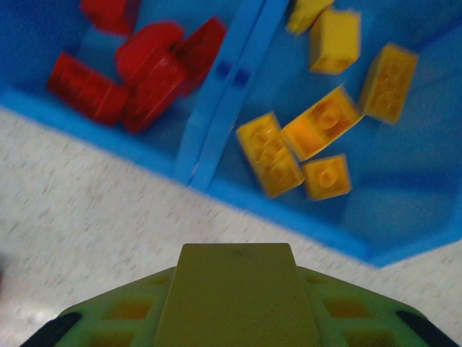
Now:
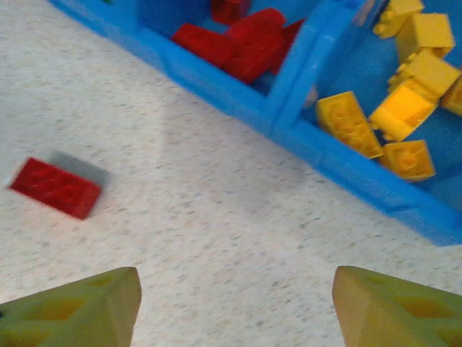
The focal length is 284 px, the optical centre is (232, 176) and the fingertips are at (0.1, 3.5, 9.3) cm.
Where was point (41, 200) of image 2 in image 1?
out of view
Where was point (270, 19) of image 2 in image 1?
[165, 39]
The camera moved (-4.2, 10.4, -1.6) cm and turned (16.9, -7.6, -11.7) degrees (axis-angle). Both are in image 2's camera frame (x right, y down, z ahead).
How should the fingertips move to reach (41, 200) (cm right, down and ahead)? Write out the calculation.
In image 1: out of view, so can't triangulate
Estimated depth ~ 22.8 cm
Right of the camera ~ -15.5 cm
Down from the camera ~ 2.0 cm
Offset = (right, down, depth) - fingertips = (-15.5, 2.0, 22.8) - (0.1, 3.5, 9.3) = (-15.6, -1.5, 13.5) cm
Is that point where the fingertips would close? no
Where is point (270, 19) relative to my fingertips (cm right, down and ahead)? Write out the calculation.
In image 1: (165, 39)
Lens distortion: small
With the camera's turn undone = (165, 39) rotated by (-16.9, 7.6, 11.7) degrees = (226, 127)
Parallax in y = 127 - 19 = 108 px
Pixels from centre = 127 - 176 = -49 px
Depth = (focal length * move down - pixels from centre * move ahead) / parallax = (284 * 10.4 - (-49) * (-1.6)) / 108 = (2953.6 - 78.4) / 108 = 2875.2 / 108 = 26.6 cm
Right of the camera ~ 3.6 cm
Down from the camera ~ -14.9 cm
Offset = (right, down, depth) - fingertips = (3.6, -14.9, 26.6) - (0.1, 3.5, 9.3) = (3.5, -18.4, 17.3) cm
Is that point where the fingertips would close? no
